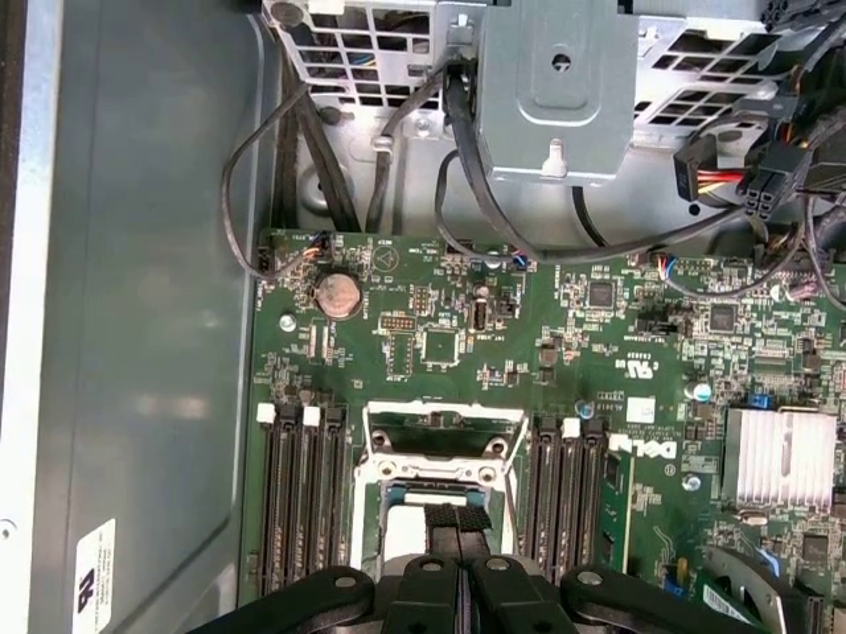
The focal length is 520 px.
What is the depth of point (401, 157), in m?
0.26
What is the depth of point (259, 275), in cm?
22.7
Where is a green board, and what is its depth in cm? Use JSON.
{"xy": [562, 340], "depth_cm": 24.6}
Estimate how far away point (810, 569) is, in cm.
24.6
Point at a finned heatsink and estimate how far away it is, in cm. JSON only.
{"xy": [780, 452], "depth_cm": 23.3}
